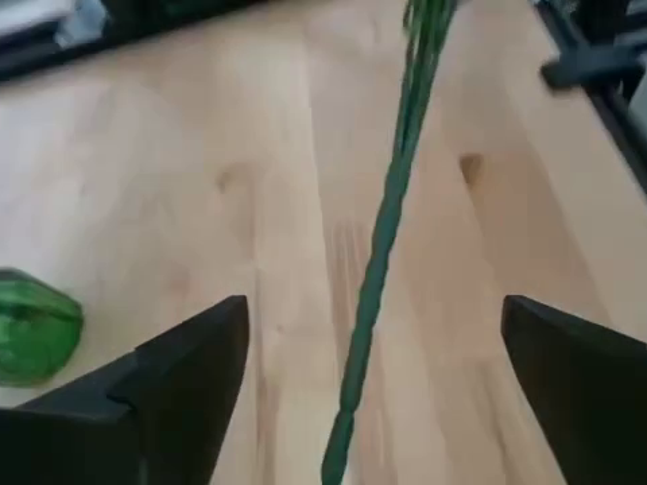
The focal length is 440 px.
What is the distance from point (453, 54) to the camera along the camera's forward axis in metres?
0.34

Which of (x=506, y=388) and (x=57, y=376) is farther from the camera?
(x=57, y=376)

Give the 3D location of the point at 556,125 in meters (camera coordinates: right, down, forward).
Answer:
(0.151, -0.075, 0.277)

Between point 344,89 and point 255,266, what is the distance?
163 mm

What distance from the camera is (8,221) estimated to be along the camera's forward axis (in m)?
0.38

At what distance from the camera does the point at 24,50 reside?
1.618ft

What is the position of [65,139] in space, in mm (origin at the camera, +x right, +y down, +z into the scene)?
(-243, -97, 416)

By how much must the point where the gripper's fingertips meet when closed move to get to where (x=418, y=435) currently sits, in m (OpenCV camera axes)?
(0.033, 0.073, 0.099)

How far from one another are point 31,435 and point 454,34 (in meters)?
0.38

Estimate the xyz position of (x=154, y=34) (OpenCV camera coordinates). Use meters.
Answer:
(-0.179, -0.221, 0.468)

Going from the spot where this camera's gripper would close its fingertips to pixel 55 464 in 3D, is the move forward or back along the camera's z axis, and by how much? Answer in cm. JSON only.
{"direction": "back", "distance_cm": 6.3}

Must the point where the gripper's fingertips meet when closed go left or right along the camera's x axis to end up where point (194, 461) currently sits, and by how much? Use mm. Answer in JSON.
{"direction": "left", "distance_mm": 36}

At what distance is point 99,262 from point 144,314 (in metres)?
0.07

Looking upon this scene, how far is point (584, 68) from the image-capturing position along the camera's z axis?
0.28 meters

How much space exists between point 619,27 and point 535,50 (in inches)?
9.88

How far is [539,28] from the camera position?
32.5 cm

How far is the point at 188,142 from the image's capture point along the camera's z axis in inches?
14.41

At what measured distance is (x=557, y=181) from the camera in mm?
258

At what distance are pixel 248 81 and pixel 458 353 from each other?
0.29 meters

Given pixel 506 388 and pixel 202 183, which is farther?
pixel 202 183

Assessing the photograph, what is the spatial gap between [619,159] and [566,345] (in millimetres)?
230

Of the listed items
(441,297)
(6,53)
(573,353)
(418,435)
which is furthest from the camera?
(6,53)

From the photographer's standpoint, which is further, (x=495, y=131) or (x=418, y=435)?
(x=495, y=131)

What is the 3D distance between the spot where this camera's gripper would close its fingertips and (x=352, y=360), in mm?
134

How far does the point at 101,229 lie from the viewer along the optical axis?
340 millimetres

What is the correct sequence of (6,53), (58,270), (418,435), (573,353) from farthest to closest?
(6,53), (58,270), (418,435), (573,353)

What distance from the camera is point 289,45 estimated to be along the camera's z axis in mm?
399
